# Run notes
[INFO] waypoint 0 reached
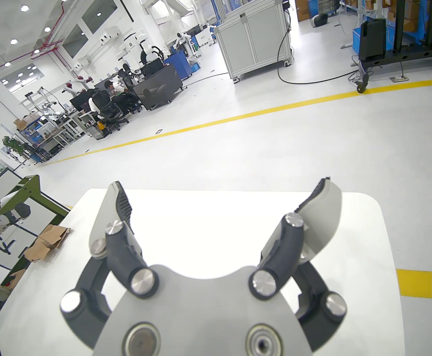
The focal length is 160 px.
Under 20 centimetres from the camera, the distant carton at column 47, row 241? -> No
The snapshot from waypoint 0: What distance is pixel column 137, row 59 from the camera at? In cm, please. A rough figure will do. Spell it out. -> Two hundred twelve centimetres
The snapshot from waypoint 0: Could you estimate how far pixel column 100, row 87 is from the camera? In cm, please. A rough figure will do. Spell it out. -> Two hundred thirty-two centimetres
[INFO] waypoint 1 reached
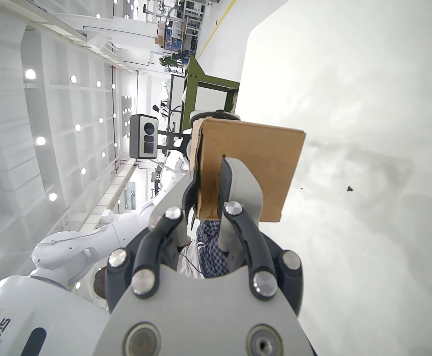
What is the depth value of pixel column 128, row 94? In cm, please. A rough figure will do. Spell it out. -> Five hundred eighty-nine centimetres
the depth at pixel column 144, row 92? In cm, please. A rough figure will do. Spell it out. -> Five hundred ninety-two centimetres
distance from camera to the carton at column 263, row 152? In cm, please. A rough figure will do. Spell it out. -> Twelve centimetres
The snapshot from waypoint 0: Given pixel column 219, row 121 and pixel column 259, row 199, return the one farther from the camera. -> Pixel column 219, row 121
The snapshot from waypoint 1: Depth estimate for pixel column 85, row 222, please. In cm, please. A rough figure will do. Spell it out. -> Four hundred thirty-six centimetres
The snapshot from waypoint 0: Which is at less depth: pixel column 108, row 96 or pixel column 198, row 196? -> Pixel column 198, row 196
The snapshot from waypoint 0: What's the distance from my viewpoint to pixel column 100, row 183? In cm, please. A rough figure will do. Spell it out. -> One hundred sixty-four centimetres
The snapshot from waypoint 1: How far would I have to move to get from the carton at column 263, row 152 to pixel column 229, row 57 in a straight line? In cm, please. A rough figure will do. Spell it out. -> Two hundred ninety-two centimetres
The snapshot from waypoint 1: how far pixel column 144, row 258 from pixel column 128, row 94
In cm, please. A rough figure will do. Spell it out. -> Seven hundred twenty-seven centimetres
